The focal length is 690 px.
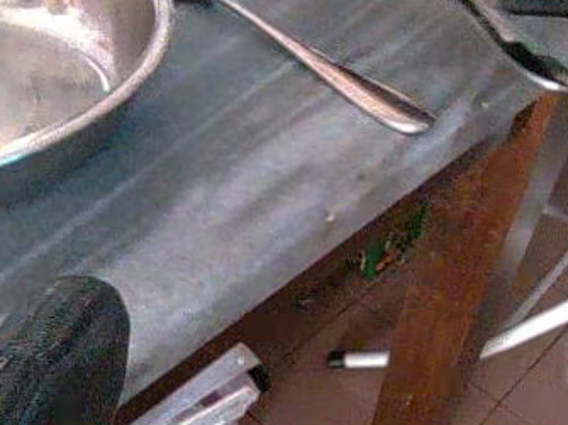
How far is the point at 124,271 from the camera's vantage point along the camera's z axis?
17.3 cm

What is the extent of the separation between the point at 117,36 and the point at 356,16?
0.310 feet

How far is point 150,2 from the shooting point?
228mm

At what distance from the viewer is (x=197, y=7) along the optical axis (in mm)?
278

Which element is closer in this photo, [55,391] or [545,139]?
[55,391]

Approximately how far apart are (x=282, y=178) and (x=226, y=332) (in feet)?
0.170

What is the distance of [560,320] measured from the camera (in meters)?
0.779

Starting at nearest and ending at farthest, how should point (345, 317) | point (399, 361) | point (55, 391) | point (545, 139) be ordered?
point (55, 391)
point (545, 139)
point (399, 361)
point (345, 317)

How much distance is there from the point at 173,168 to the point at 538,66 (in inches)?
5.46

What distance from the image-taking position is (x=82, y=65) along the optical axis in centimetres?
23.7

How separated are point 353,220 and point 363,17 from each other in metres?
0.107

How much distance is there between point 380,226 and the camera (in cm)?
22.6

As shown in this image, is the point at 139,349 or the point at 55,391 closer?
the point at 55,391

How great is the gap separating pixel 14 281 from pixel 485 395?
36.84 inches

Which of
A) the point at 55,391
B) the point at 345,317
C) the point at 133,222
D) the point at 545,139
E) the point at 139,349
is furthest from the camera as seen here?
the point at 345,317

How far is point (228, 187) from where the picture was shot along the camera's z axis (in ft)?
0.655

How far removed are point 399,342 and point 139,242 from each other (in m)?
0.438

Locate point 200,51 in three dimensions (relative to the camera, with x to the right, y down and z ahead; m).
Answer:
(-0.030, -0.057, 0.253)

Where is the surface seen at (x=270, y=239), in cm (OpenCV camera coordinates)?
(-0.4, 0.8, 18.6)

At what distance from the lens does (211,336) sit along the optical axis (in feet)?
0.559

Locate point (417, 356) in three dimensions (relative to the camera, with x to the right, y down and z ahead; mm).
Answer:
(114, 124, 577)

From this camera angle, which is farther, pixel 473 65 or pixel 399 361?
pixel 399 361

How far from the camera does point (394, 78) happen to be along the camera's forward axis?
0.244 meters
